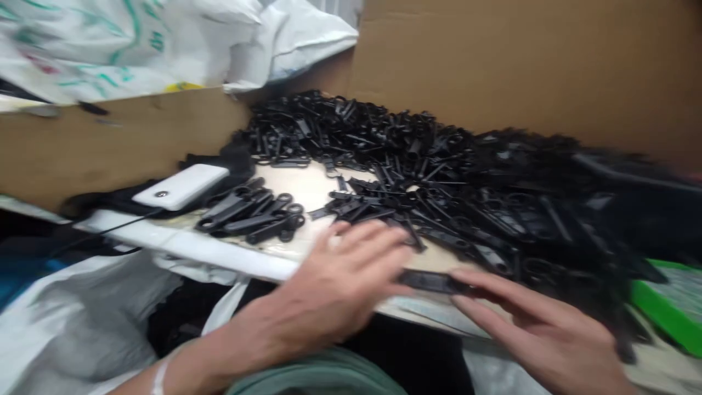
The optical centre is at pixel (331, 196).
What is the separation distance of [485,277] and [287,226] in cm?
24.5

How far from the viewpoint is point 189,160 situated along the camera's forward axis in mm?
377

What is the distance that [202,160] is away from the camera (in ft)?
1.304

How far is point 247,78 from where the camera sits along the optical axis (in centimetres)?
41.7

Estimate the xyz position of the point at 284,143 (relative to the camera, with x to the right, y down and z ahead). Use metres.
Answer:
(-0.128, -0.193, 0.465)

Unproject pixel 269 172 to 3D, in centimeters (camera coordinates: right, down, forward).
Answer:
(-15.2, -8.0, 41.7)

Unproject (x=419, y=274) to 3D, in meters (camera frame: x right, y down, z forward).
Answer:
(0.092, 0.108, 0.181)

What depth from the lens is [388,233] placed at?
16.5 centimetres

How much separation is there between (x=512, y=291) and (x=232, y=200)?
0.352 m

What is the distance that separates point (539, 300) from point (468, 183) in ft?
1.080

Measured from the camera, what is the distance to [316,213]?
1.059ft

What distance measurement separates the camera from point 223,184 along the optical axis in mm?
323

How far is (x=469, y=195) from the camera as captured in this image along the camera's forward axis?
1.085ft

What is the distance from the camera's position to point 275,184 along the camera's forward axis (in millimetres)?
381

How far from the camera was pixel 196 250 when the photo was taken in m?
0.222
